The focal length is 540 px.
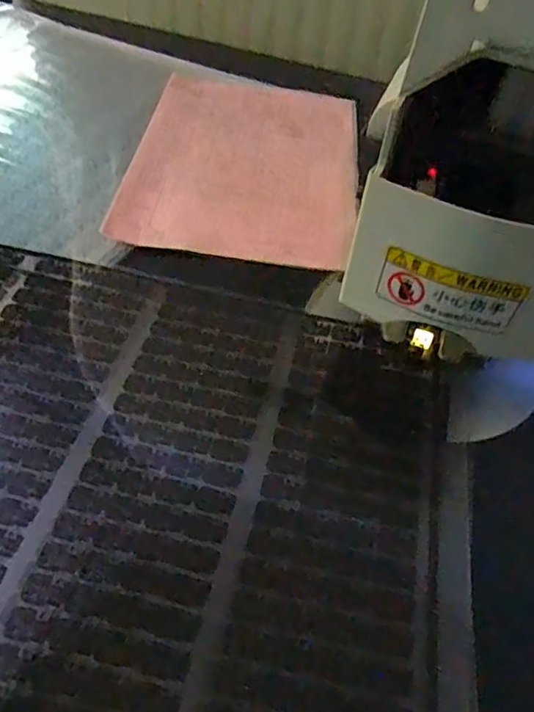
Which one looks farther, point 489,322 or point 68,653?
point 489,322

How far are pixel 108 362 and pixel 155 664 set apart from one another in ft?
0.61

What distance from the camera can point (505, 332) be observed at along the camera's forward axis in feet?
1.01

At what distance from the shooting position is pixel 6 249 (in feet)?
1.41

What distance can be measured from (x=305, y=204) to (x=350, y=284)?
19.6cm

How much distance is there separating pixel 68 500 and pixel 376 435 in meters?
0.19

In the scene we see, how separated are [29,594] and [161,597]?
0.07m

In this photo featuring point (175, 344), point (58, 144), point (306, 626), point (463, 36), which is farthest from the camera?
point (58, 144)

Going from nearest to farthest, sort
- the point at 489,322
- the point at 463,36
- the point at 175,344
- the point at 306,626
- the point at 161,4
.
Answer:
the point at 463,36, the point at 306,626, the point at 489,322, the point at 175,344, the point at 161,4

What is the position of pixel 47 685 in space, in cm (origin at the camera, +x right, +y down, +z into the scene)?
(-10.0, 15.1, 24.7)

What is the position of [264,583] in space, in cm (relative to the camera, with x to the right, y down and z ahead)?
(-0.1, 11.8, 28.0)

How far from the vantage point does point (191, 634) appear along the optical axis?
26.3 cm

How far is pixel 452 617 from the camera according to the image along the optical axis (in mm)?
273

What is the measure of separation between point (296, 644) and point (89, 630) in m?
0.10

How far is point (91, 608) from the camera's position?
0.885 feet

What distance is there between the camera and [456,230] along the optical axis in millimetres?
279

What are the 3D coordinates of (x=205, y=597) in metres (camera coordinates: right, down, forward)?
(-0.031, 0.122, 0.275)

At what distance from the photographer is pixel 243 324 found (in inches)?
15.65

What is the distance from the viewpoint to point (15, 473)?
1.023 ft

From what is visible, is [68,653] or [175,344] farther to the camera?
[175,344]

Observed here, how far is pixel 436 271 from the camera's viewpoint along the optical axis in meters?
0.29

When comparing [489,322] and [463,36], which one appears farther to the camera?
[489,322]

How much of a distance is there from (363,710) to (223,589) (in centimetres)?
8.4
